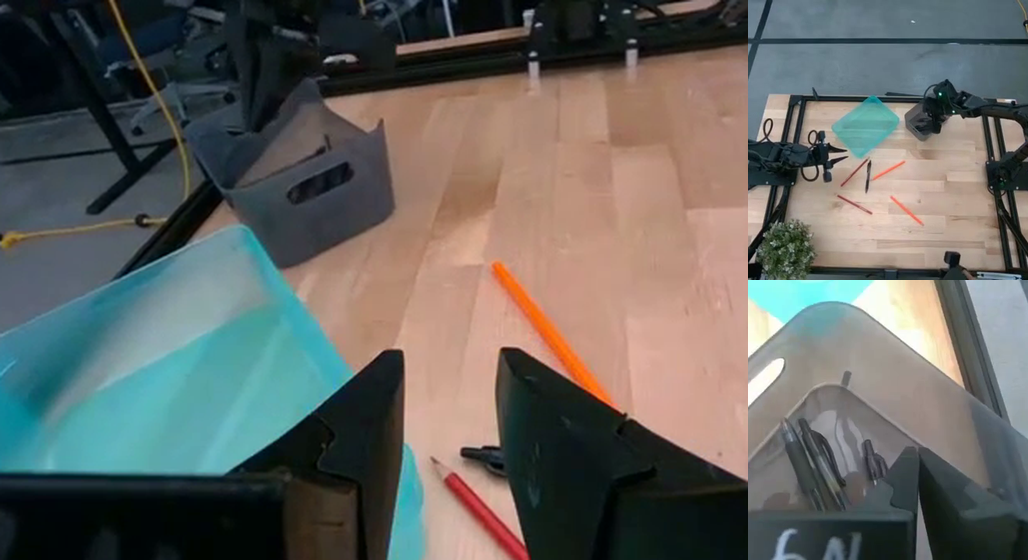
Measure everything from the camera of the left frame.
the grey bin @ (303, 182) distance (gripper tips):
33.4cm
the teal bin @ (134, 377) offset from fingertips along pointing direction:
24.0cm
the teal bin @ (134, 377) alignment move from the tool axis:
left 20.4cm, then down 13.9cm
